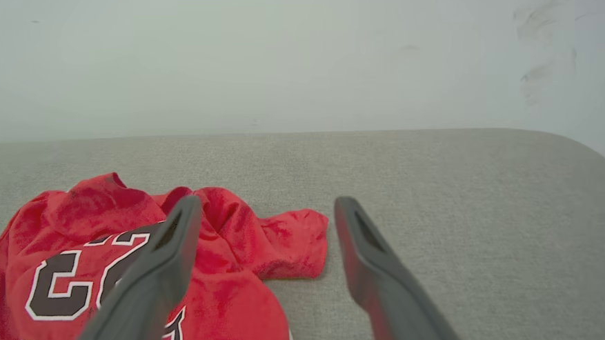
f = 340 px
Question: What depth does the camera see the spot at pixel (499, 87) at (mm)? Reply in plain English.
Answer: The range from the camera to the spot at pixel (499, 87) is 612 mm.

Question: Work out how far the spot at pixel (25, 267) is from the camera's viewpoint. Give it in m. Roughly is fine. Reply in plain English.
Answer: From the viewpoint of this photo, the spot at pixel (25, 267) is 0.23 m away.

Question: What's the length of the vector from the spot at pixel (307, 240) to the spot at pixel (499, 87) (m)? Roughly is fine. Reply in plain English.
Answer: The straight-line distance between the spot at pixel (307, 240) and the spot at pixel (499, 87) is 0.52 m.

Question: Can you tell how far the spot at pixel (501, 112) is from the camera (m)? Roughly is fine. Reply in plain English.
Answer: Looking through the camera, the spot at pixel (501, 112) is about 0.64 m away.

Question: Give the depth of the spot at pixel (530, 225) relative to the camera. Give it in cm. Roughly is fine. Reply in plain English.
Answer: From where the picture was taken, the spot at pixel (530, 225) is about 32 cm away.

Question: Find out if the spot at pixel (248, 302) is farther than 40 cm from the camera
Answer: nope

